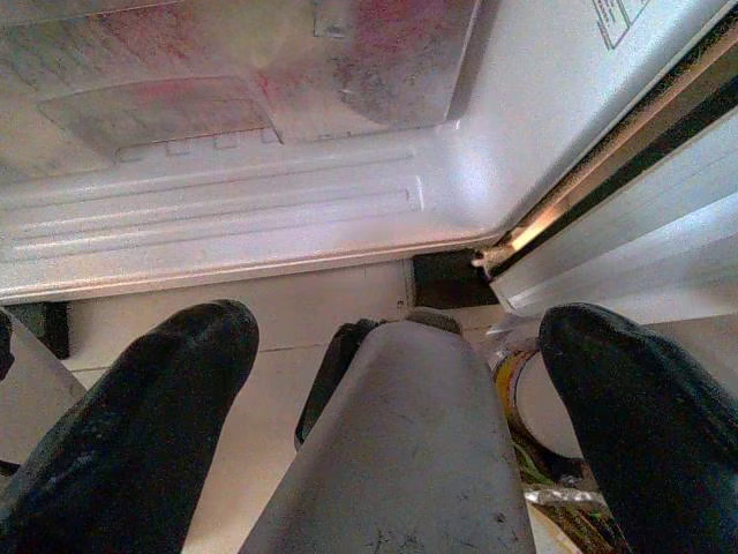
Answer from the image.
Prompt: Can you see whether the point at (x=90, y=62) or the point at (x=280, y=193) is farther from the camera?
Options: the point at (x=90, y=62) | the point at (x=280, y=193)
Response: the point at (x=280, y=193)

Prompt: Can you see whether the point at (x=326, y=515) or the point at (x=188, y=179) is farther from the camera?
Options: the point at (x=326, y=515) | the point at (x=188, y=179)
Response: the point at (x=188, y=179)

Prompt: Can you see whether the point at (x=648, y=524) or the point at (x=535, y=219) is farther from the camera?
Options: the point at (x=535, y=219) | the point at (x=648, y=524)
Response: the point at (x=535, y=219)

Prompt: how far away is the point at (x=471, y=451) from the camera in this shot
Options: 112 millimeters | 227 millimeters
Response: 112 millimeters

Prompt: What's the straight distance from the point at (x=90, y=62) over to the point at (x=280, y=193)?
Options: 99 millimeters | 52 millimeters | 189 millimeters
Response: 189 millimeters

